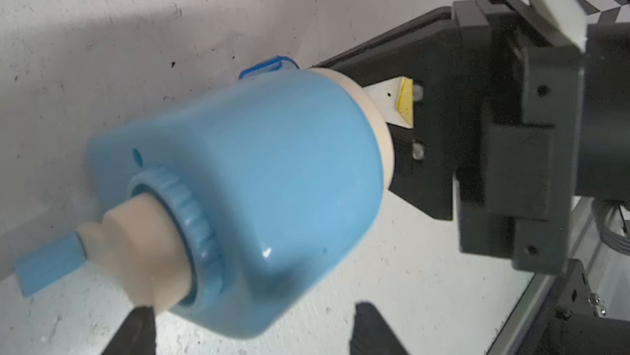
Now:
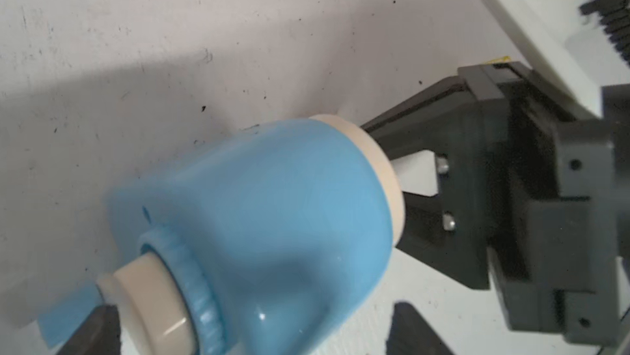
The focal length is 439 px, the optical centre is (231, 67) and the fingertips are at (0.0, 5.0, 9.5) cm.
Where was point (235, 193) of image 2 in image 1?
[237, 135]
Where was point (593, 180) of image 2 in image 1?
[559, 107]
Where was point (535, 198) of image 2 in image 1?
[497, 124]
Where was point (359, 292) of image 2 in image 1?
[354, 235]
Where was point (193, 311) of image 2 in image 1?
[193, 249]
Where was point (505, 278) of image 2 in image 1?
[462, 203]
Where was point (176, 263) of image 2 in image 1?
[176, 202]
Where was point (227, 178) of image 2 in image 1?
[228, 120]
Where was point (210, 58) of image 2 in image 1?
[179, 14]
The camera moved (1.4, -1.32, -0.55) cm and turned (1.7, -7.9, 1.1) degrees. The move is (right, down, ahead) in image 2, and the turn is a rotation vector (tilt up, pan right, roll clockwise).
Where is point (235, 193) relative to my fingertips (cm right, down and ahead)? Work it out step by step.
In image 1: (237, 135)
Lens distortion: small
Without the rotation = (237, 135) rotated by (-1.7, 7.9, -1.1) degrees = (300, 149)
Parallax in x = 300 - 235 = 65 px
Pixels from centre = 300 - 231 = 69 px
Depth = (focal length * move right - pixels from centre * move ahead) / parallax = (439 * 1.4 - 69 * (-0.55)) / 65 = (614.6 - (-37.95)) / 65 = 652.55 / 65 = 10.0 cm
Right of the camera ≈ 0.1 cm
Down from the camera ≈ 2.7 cm
Offset = (right, down, depth) - fingertips = (0.1, 2.7, 10.0) - (0.0, 5.0, 9.5) = (0.1, -2.3, 0.5) cm
Would closing now pinch that exact spot? no
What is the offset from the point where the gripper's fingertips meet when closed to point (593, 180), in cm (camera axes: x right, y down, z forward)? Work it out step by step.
In image 1: (559, 107)
Lens distortion: small
Without the rotation = (559, 107) rotated by (-1.7, 7.9, -1.1) degrees = (667, 118)
Parallax in x = 667 - 593 = 74 px
Pixels from centre = 667 - 231 = 436 px
Depth = (focal length * move right - pixels from centre * move ahead) / parallax = (439 * 1.4 - 436 * (-0.55)) / 74 = (614.6 - (-239.8)) / 74 = 854.4 / 74 = 11.5 cm
Right of the camera ≈ 9.4 cm
Down from the camera ≈ 2.7 cm
Offset = (right, down, depth) - fingertips = (9.4, 2.7, 11.5) - (0.0, 5.0, 9.5) = (9.4, -2.3, 2.0) cm
Would closing now pinch that exact spot? no
